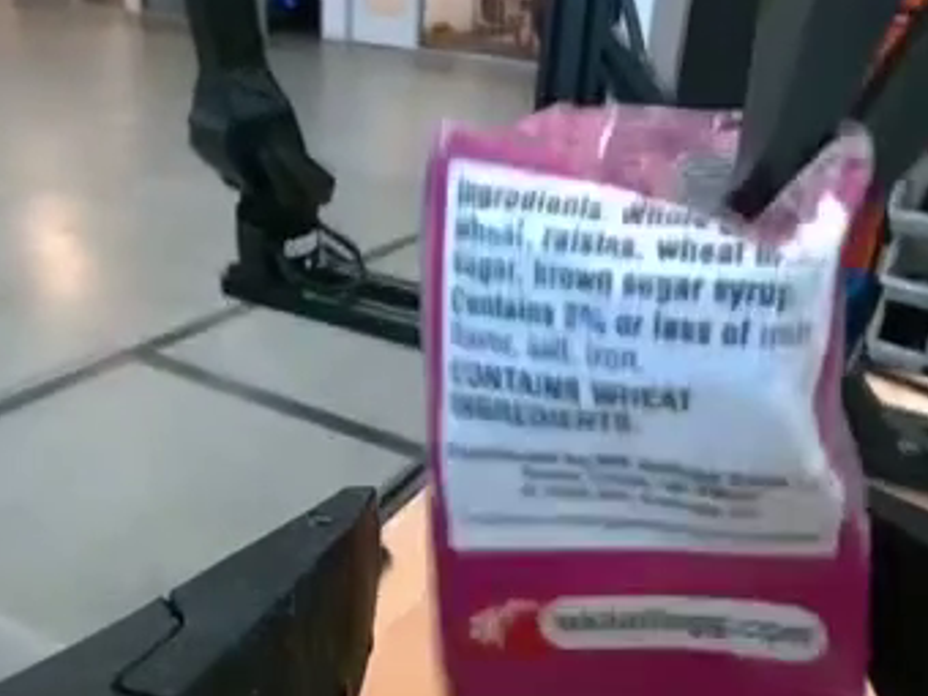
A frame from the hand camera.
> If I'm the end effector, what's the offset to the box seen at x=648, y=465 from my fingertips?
right 0 cm; up 2 cm; back 3 cm
